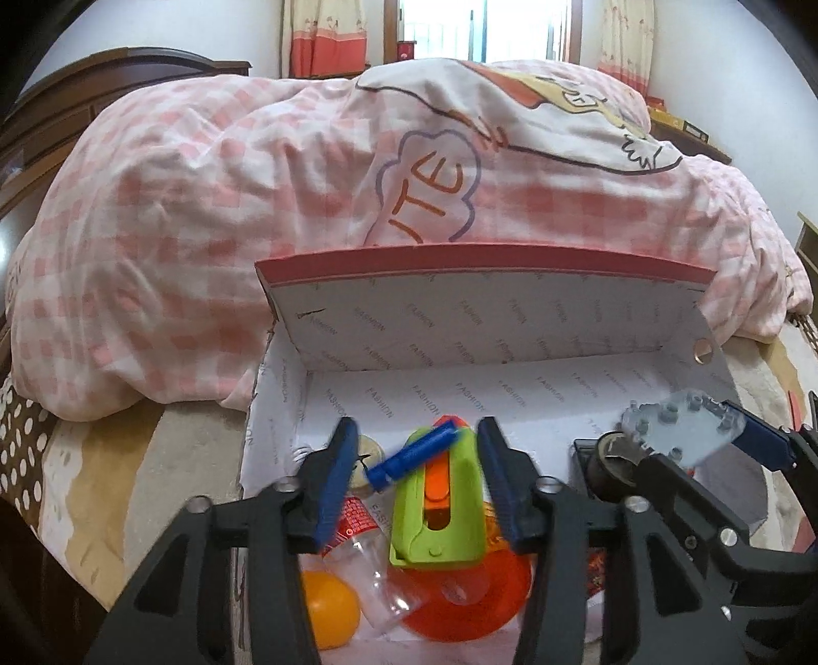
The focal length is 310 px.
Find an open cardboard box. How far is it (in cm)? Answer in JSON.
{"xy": [460, 307], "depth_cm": 15.9}
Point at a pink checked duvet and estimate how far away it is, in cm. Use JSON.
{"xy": [230, 204], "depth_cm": 14.0}
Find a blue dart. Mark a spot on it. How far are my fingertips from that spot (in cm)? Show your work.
Where the fingertips would meet: pixel (415, 424), depth ~ 13.1 cm
Blue dart: pixel (414, 456), depth ~ 12.8 cm
Ahead = object depth - fingertip depth = 12.8 - 13.1 = -0.3 cm
Right of the fingertips ~ 0.0 cm
Down from the fingertips ~ 1.3 cm
Total distance = sqrt(ahead**2 + right**2 + down**2) = sqrt((-0.3)**2 + 0.0**2 + 1.3**2) = 1.3 cm
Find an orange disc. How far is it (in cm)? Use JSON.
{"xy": [471, 599], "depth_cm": 9.9}
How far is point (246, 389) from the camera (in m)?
0.178
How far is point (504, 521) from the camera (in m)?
0.073
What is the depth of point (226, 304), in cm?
15.9
